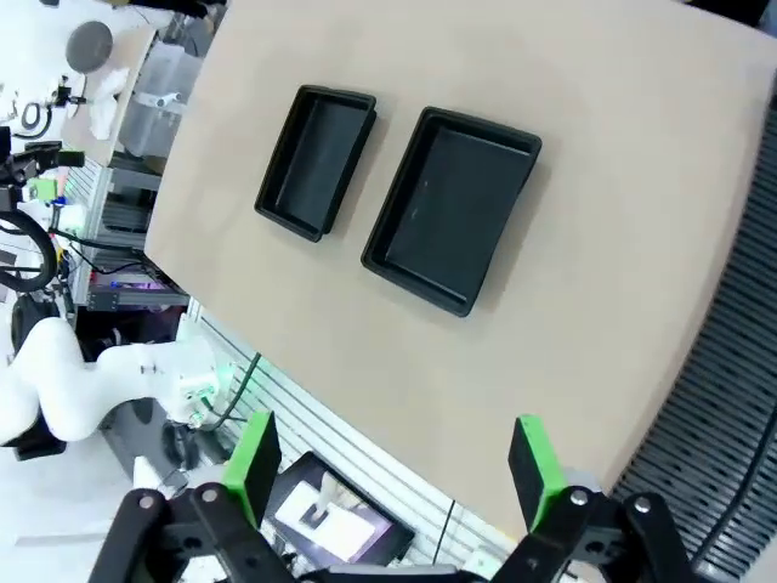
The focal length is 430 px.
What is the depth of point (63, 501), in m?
2.201
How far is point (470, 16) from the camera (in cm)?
43.5
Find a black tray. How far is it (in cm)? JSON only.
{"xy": [465, 167], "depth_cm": 44.1}
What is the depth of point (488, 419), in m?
0.425
